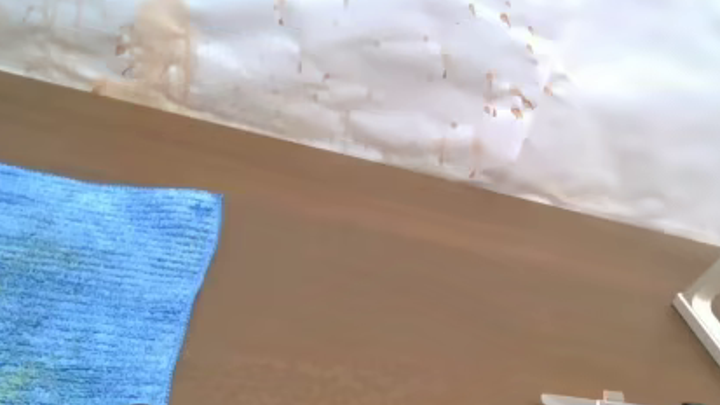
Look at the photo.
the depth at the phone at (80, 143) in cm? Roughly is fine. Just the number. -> Not found.
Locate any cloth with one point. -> (47, 316)
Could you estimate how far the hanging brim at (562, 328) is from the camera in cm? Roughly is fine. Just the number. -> Not found.
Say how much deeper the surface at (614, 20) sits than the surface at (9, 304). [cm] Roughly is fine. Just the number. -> 26
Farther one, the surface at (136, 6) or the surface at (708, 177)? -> surface at (708, 177)
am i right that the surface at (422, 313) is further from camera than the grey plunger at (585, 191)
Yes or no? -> Not found.
